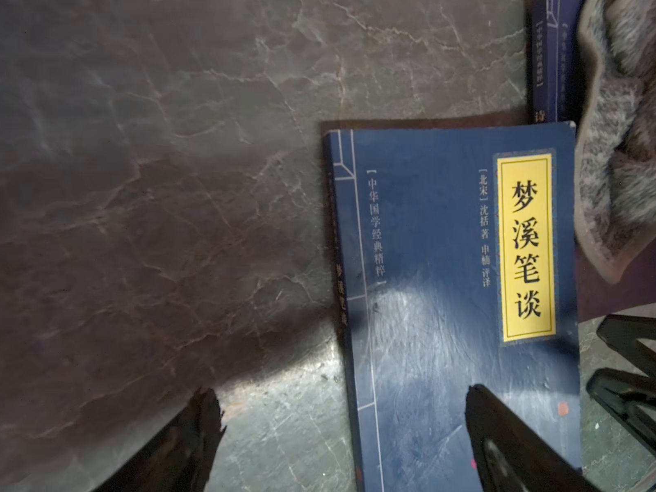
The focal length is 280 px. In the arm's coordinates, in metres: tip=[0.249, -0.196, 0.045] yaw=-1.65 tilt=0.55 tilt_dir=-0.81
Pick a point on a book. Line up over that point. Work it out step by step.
Book: at (454, 203)
Going straight down, the gripper lands at: (314, 355)
Error right in the image ≈ 0.065 m
Error up in the image ≈ 0.065 m
Image right, in the arm's axes = (cos(yaw), sin(yaw)) = (cos(-1.65), sin(-1.65)) = (-0.079, -0.997)
Image up, in the arm's axes = (-sin(yaw), cos(yaw)) = (0.997, -0.079)
Move = error right × image right + error up × image up = 0.065 × (-0.079, -0.997) + 0.065 × (0.997, -0.079) = (0.060, -0.070) m
Target = tip + move = (0.249, -0.196) + (0.060, -0.070) = (0.309, -0.266) m
Distance to move = √(0.060² + (-0.070)²) = 0.092 m
Lined up before the move (within 0.02 m)? 0.092 ≥ 0.02, so no
